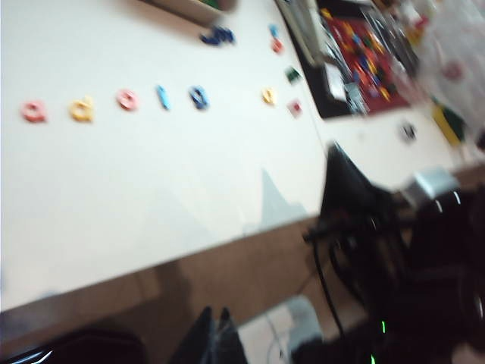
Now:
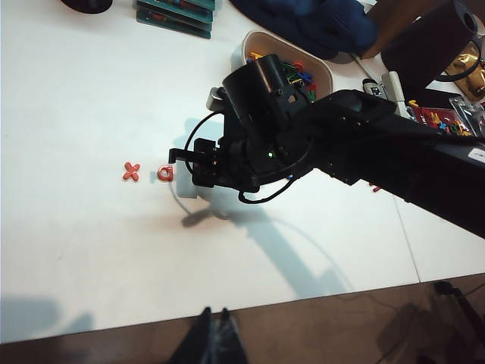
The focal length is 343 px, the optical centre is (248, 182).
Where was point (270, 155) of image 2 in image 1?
moved
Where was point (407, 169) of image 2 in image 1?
moved
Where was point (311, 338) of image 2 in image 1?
[246, 269]
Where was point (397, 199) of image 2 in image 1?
[316, 120]
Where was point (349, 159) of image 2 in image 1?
moved
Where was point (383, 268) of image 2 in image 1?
[307, 193]
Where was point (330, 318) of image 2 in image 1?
[262, 247]
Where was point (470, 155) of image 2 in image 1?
moved
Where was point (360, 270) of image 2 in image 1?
[285, 199]
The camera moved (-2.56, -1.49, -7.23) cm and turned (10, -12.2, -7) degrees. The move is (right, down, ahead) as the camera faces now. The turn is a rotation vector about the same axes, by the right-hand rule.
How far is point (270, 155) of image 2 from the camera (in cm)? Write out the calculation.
In image 1: it moved, so can't triangulate
Estimated depth ≈ 32.4 cm
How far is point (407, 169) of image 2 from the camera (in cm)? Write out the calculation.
In image 1: it moved, so can't triangulate
Estimated depth ≈ 24.4 cm
